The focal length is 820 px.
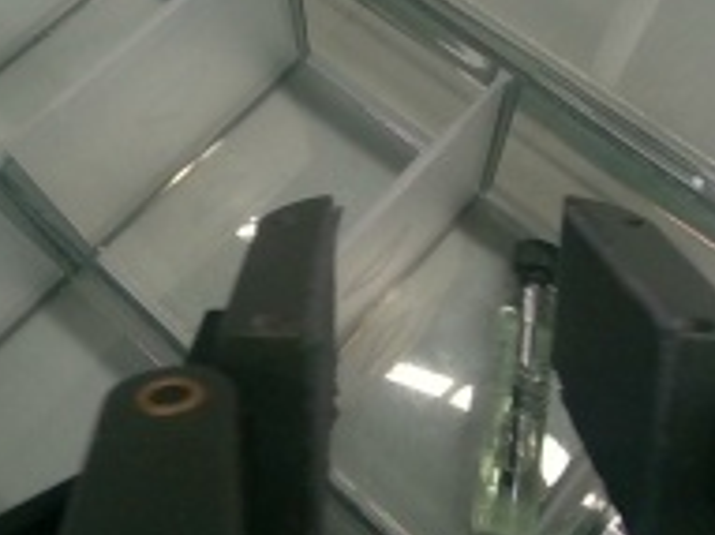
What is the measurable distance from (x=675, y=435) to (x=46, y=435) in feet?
0.37

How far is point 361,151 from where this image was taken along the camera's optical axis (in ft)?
0.54

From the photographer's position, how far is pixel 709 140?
0.534 feet

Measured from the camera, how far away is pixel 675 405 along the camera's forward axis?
7.3 centimetres

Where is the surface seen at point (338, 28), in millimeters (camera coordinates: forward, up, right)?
(175, 52, -4)

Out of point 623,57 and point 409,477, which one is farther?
point 623,57

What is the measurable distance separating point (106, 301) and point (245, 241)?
0.03 metres

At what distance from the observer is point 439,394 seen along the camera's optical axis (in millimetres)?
147

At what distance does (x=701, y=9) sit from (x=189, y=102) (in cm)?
11.3

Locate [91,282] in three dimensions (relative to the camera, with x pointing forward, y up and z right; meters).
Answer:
(0.154, -0.003, -0.050)

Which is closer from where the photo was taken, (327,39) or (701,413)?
(701,413)

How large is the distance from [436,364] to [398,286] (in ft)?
0.05

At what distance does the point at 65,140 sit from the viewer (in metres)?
0.13

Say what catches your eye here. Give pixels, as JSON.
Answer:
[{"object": "small greenish clear tube", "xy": [510, 428]}]

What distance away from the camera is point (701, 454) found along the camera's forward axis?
0.07 m

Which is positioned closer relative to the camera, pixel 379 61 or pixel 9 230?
pixel 9 230

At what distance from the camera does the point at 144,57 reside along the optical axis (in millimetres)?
131

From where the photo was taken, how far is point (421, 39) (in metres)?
0.17
